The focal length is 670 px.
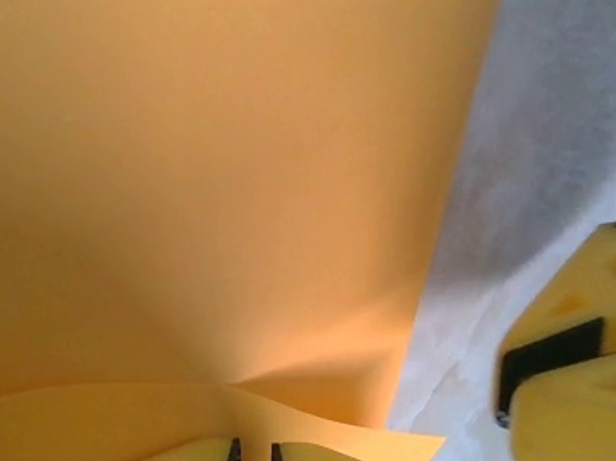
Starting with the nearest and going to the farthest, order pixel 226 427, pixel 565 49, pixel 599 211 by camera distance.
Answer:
1. pixel 226 427
2. pixel 565 49
3. pixel 599 211

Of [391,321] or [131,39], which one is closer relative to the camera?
[131,39]

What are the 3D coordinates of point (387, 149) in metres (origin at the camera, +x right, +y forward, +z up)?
(0.012, 0.104, 0.012)

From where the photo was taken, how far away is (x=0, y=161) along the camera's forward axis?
0.200 ft

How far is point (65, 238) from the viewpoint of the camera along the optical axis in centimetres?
6.8

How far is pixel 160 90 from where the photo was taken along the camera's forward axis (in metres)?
0.072

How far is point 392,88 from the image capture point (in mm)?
102

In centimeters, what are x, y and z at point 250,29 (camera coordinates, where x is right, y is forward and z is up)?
(-0.7, 7.9, 2.4)

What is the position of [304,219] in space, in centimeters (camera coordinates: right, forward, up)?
(-0.1, 9.5, 0.2)

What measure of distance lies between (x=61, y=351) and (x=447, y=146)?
0.241 ft

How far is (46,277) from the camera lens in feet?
0.221

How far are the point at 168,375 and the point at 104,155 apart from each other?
3.0cm

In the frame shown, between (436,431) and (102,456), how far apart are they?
0.274ft

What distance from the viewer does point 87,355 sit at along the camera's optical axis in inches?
2.89

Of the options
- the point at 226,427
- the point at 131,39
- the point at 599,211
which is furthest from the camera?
the point at 599,211

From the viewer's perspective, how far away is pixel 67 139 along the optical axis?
6.5cm

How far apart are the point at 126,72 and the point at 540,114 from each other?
0.320 feet

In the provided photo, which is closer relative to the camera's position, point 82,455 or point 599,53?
point 82,455

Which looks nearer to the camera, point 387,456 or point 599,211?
point 387,456

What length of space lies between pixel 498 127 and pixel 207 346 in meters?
0.073

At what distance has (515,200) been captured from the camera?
0.463 feet

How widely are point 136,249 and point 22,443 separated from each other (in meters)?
0.024

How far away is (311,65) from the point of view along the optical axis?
88 millimetres
